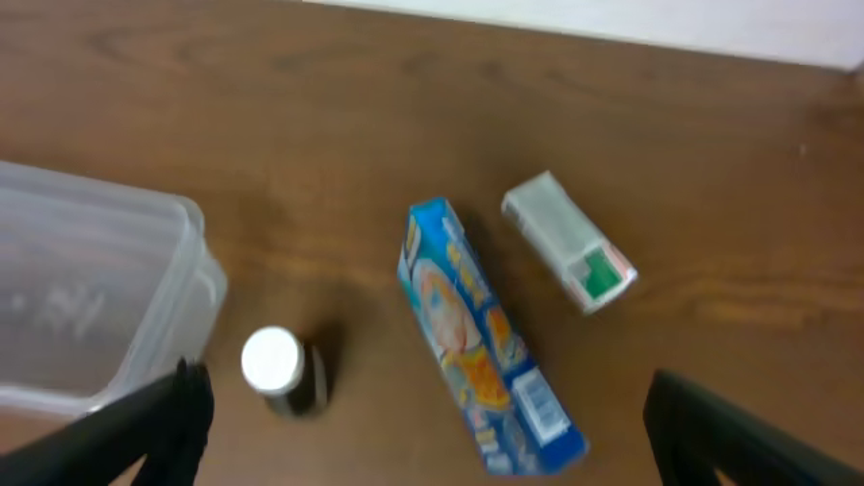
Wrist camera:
How far does the hand have to reach forward to get level with the white cap? I need it in centimetres. Roughly is fine.

~11 cm

In the wrist camera image, what side-to-side and up-down translation aligns the tool tip with the blue box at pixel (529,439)? I need it in centimetres. Roughly is fine.

right by 5 cm and down by 12 cm

Sideways adjustment for the white cap? I need it in centimetres. Roughly is fine.

left by 8 cm

Depth reading at the blue box? I need it in centimetres. Roughly is fine.

~24 cm

